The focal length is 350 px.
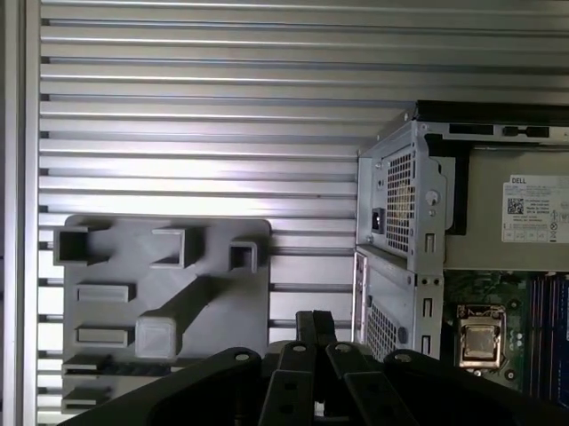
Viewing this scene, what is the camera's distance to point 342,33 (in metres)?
0.368

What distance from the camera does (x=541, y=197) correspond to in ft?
0.718

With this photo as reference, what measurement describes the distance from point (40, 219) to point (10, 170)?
6.1 centimetres

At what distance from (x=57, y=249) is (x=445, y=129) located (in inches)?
13.67

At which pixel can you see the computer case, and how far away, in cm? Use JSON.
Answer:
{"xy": [399, 222], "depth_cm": 27.7}

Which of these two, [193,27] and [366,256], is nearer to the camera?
[366,256]

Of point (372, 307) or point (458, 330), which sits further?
point (458, 330)

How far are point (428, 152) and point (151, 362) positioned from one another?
0.341m

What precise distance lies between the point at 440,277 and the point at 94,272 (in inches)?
13.22

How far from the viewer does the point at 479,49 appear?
36.8 centimetres

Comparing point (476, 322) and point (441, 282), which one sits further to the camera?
point (476, 322)

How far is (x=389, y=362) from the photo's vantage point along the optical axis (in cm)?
11.1

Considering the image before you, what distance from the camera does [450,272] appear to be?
1.194 ft

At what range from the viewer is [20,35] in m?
0.373

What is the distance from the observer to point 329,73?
1.213 feet

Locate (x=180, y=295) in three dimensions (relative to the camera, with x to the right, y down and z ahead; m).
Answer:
(-0.087, 0.066, 0.290)

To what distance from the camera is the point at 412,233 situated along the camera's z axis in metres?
0.210

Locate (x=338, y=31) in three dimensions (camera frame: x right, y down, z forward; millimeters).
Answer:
(56, -196, 368)
